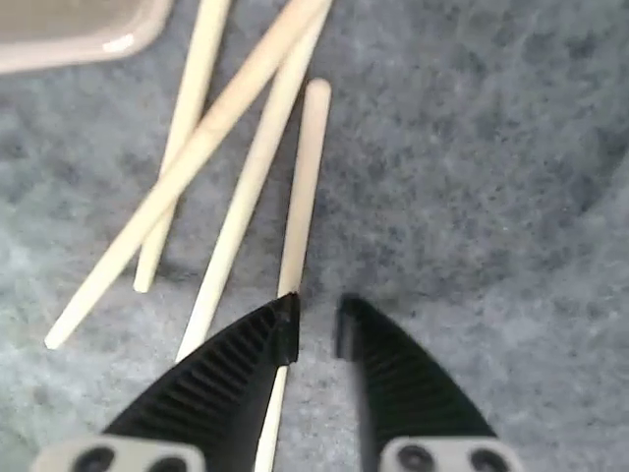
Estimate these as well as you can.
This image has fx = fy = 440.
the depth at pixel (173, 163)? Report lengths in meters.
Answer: 0.107 meters
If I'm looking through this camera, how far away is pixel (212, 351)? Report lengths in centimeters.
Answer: 10.2 centimeters
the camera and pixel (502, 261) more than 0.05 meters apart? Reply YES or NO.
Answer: YES
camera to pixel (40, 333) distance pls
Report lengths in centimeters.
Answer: 13.2 centimeters
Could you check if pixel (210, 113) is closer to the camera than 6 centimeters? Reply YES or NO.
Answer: NO
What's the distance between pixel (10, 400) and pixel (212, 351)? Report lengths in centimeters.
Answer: 9.2 centimeters
